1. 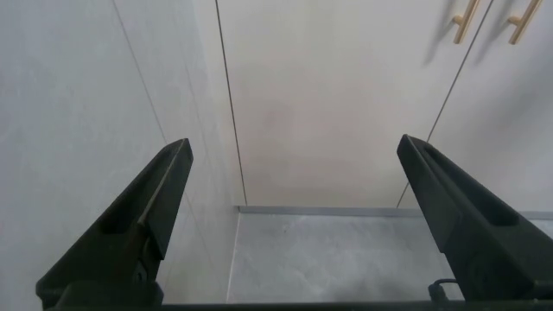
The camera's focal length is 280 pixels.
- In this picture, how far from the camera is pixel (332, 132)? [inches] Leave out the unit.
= 22.5
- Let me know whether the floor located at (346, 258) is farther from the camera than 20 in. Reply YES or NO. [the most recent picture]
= YES
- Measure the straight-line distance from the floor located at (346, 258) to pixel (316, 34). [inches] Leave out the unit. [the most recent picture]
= 22.5
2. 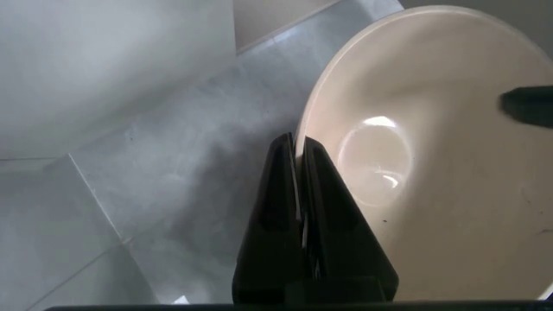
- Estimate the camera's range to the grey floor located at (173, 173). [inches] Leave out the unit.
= 26.3
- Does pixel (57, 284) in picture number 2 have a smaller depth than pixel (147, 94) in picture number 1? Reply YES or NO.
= NO
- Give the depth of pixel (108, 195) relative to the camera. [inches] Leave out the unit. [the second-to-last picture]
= 8.3
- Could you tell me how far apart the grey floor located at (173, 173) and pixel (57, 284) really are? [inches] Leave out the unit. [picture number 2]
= 11.8
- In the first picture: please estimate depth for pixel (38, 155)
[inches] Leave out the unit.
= 5.9
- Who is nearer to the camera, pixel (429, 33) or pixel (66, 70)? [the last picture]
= pixel (429, 33)
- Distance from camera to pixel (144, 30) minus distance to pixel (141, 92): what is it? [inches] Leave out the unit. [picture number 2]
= -6.4
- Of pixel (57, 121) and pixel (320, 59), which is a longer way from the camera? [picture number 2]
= pixel (320, 59)
